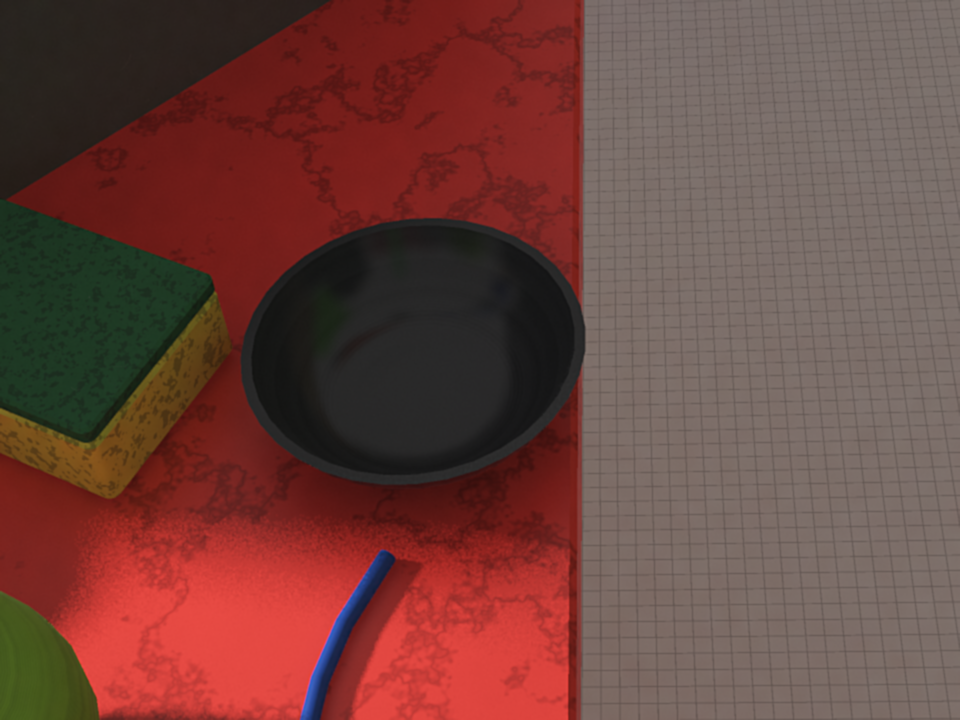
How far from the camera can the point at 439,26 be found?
61.6 cm

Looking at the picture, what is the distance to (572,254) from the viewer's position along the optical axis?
1.784ft

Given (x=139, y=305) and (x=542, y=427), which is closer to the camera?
(x=542, y=427)

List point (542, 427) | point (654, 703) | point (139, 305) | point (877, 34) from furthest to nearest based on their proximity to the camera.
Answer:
point (877, 34), point (654, 703), point (139, 305), point (542, 427)

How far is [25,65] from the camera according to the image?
1.823ft

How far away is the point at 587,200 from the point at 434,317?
1087 millimetres

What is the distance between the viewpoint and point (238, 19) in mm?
606

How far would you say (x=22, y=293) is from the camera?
0.508 meters

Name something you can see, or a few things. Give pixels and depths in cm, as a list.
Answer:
- bowl (413, 352): 51.9 cm

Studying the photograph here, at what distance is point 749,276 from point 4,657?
3.893 ft

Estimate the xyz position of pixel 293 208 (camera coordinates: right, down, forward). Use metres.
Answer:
(-0.059, -0.048, 0.566)

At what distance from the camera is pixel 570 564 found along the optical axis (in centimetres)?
47.4

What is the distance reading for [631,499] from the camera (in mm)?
1390

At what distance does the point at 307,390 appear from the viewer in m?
0.508

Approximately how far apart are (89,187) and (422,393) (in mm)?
146

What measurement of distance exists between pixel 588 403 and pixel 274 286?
3.136 ft

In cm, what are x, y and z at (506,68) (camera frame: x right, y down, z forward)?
(0.9, -9.7, 60.0)

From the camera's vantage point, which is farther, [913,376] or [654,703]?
[913,376]
